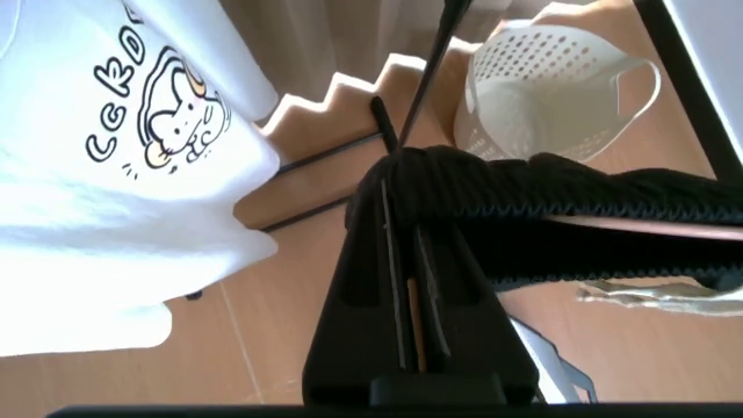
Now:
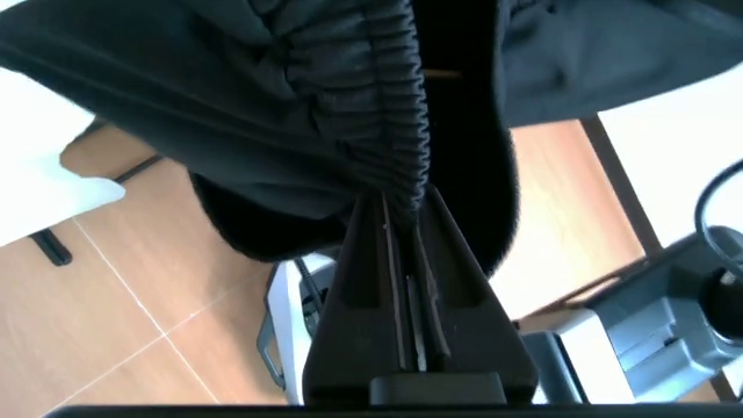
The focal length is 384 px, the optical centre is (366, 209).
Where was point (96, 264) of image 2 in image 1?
[220, 307]
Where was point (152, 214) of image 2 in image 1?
[280, 270]
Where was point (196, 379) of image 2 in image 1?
out of view
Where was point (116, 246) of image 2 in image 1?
[241, 293]
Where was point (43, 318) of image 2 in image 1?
[161, 346]
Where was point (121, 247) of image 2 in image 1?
[244, 295]
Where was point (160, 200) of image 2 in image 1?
[291, 258]
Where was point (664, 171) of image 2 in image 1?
out of view
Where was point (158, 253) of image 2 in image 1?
[275, 309]
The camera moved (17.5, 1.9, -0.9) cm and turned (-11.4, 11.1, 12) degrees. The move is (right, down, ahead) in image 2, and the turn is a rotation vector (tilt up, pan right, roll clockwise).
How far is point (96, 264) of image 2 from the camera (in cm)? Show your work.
Match in image 1: (220, 307)
Lens distortion: small
Without the rotation = (220, 307) rotated by (11.4, -11.1, -12) degrees = (153, 272)
Shift in x = 153 - 96 = 57 px
Pixels from centre = 153 - 366 = -213 px
Depth = (focal length * move right - pixels from centre * move ahead) / shift = (384 * 17.5 - (-213) * (-0.9)) / 57 = (6720 - 191.7) / 57 = 6528.3 / 57 = 114.5 cm
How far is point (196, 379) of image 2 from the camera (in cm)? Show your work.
Match in image 1: out of view, so can't triangulate
Depth by eye ~ 116.7 cm
